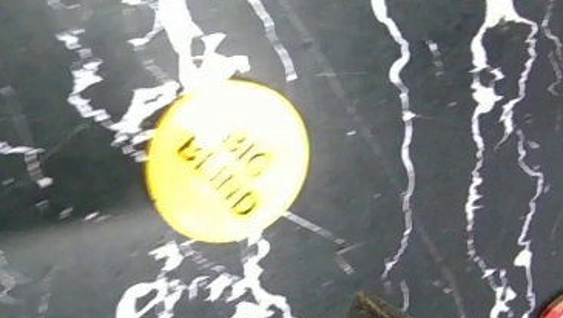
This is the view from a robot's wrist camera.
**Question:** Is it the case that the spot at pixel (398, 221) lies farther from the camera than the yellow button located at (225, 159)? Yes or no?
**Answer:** yes

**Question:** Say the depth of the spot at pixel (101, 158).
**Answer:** 19.2 cm

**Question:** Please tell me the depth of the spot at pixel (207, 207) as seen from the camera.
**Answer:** 21.0 cm

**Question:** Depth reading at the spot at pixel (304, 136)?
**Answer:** 21.7 cm

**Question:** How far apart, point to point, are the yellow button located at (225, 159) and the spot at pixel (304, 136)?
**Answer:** 2.7 cm

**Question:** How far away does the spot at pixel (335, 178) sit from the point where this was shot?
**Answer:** 22.6 cm

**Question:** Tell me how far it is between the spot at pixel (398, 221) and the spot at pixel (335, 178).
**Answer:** 3.2 cm

